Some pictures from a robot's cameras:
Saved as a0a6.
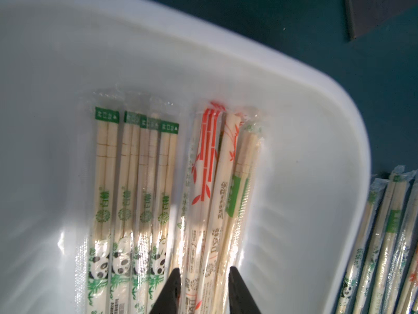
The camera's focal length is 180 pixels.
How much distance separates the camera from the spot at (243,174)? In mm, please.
121

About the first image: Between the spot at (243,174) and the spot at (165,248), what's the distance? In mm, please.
72

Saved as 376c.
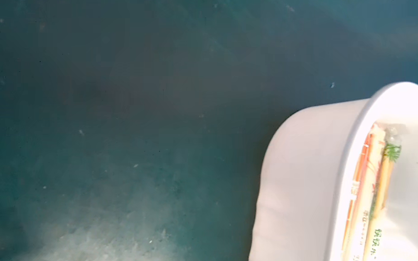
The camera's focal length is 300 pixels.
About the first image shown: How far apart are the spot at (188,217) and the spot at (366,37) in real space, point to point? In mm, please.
188

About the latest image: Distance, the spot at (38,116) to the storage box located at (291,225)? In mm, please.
115

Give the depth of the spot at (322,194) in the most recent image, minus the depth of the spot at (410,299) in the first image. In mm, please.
-119

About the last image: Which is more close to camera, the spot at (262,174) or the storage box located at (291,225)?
storage box located at (291,225)

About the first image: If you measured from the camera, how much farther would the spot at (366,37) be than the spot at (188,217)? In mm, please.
26

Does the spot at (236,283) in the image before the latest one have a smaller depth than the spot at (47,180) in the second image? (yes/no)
Yes

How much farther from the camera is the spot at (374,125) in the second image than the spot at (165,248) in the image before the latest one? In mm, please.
80

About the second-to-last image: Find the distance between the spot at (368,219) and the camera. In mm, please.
186

